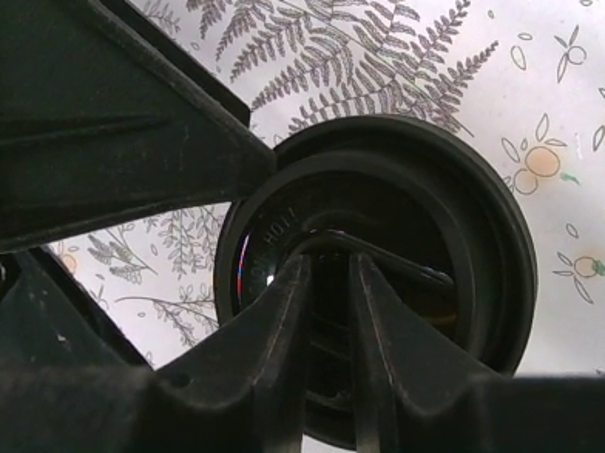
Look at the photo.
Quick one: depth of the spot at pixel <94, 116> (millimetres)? Approximately 139 mm
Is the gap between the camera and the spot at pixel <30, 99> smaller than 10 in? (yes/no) Yes
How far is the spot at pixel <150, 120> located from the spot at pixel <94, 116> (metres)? Approximately 0.012 m
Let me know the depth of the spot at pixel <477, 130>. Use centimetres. Approximately 23.4 cm
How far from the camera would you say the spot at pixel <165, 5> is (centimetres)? Approximately 28.3 cm
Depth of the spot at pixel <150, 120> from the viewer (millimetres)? Approximately 143 mm
